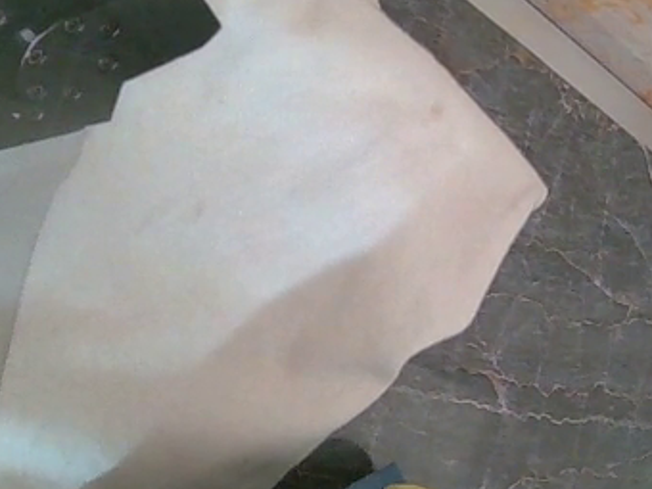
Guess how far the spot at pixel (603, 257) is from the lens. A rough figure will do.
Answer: 25 centimeters
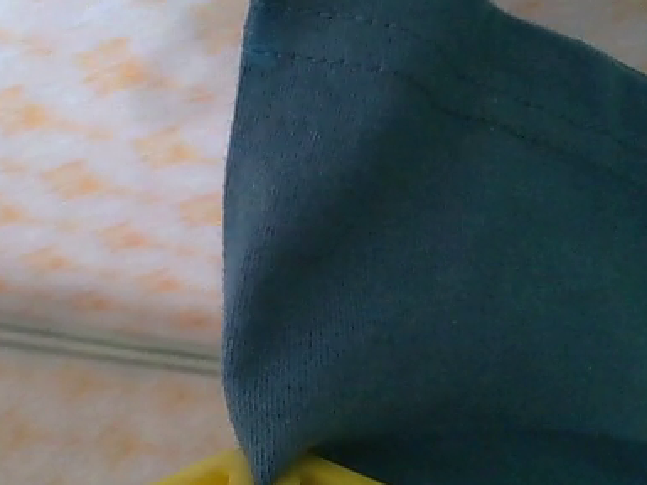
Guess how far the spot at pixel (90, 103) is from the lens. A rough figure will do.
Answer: 49 centimeters
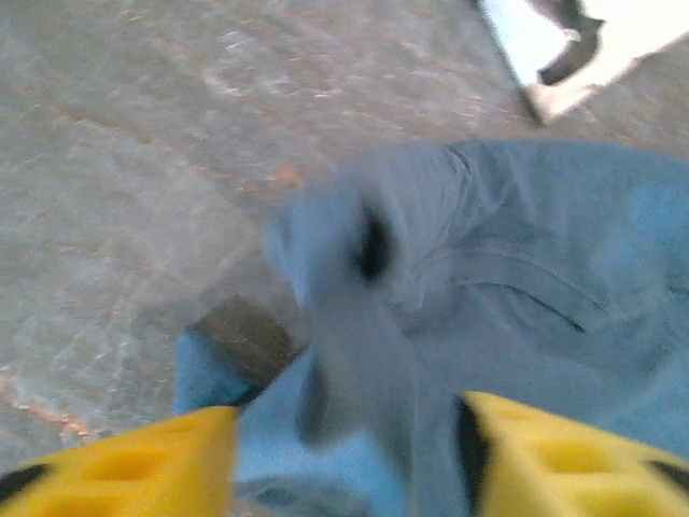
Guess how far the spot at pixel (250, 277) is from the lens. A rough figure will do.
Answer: 21 centimeters
